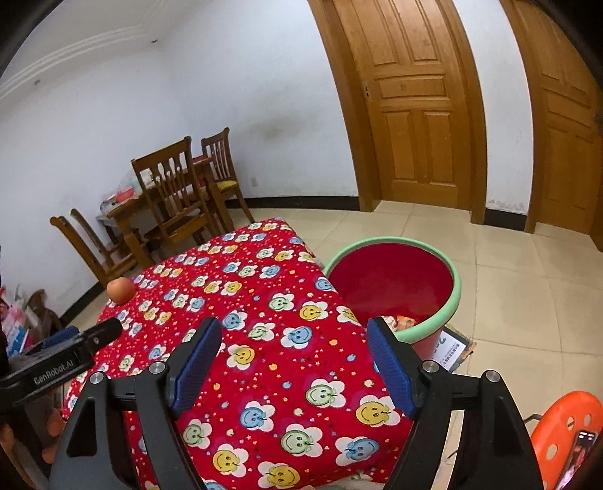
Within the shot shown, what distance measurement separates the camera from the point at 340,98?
1.32 m

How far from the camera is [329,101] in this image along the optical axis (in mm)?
1387

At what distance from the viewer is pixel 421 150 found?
141.6 cm

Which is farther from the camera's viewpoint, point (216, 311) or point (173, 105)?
point (173, 105)

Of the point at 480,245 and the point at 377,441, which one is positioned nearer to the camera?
the point at 377,441

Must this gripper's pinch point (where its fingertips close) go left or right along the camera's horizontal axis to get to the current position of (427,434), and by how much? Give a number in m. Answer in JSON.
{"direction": "right", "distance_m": 0.036}

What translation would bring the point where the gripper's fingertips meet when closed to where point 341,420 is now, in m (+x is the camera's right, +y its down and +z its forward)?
(0.040, 0.110, 0.041)

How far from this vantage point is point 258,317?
1.039 feet

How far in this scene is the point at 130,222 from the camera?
1.11 metres

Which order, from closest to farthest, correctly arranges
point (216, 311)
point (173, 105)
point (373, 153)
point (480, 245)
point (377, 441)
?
point (377, 441) < point (216, 311) < point (480, 245) < point (373, 153) < point (173, 105)

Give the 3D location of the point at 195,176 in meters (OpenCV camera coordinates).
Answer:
(-0.636, -0.518, 1.318)

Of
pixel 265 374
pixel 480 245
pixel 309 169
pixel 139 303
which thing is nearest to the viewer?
pixel 265 374

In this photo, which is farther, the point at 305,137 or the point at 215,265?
the point at 305,137

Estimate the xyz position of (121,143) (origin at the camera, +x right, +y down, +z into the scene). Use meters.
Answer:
(-1.907, -1.253, 1.769)

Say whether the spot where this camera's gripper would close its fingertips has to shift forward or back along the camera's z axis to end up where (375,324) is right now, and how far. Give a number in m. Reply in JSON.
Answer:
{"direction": "back", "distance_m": 0.021}

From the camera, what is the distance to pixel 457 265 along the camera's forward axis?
1.02 m

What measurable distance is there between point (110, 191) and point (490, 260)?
3226 mm

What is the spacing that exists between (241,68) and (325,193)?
1.42m

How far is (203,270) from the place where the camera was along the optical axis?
1.562 ft

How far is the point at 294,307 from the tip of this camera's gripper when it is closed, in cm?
19.0

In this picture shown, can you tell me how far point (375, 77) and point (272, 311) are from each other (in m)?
1.79

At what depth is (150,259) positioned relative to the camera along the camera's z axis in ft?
4.32

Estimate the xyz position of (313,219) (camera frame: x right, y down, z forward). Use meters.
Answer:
(0.141, -0.319, 1.897)

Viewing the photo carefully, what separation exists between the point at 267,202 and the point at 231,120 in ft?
3.12

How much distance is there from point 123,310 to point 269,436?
1.501 feet

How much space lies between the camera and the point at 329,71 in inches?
48.31

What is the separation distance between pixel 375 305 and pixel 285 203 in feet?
6.05
